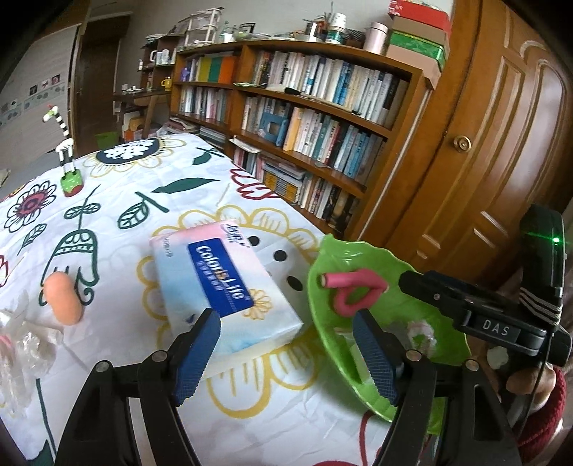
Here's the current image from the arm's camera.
does point <427, 279> sit further than 300 millimetres away from the lens

No

Give the 3D distance separating point <314, 205> and point <453, 315>. Use mm.

946 millimetres

How far does point <171, 130> lie from the point of view of this shot in mm?

1319 millimetres

Distance of point <427, 279> relative to point <326, 408> in mm?

136 millimetres

